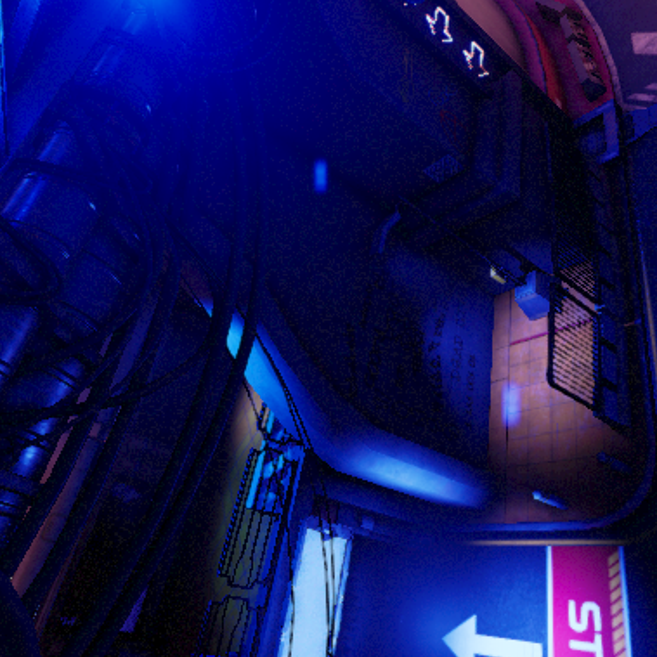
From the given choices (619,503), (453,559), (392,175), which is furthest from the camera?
(453,559)

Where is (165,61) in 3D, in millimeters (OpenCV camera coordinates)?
(-1999, -3362, 6969)

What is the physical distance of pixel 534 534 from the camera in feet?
43.2

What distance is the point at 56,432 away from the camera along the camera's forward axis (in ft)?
17.7

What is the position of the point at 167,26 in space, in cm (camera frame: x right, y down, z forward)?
(-200, -384, 700)

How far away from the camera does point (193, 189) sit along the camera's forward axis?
27.5ft

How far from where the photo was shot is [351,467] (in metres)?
12.7

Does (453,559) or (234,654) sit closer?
(234,654)

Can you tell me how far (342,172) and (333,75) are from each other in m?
3.01

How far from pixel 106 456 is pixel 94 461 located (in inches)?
416

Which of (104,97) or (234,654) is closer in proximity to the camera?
(104,97)

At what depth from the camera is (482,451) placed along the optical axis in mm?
14945

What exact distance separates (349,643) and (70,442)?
10.4m

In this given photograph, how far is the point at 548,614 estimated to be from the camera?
40.0ft

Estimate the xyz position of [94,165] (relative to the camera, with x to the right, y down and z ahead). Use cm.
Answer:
(-244, -177, 615)

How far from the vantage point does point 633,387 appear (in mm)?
12122

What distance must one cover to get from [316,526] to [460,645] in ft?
15.5

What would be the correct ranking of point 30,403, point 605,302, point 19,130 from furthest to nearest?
1. point 605,302
2. point 30,403
3. point 19,130

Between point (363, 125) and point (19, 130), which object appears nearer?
point (19, 130)

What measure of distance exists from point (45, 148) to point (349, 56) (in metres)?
6.98

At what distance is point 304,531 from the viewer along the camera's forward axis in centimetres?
1279

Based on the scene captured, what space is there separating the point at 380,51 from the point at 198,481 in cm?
986

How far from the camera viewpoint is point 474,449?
1477cm
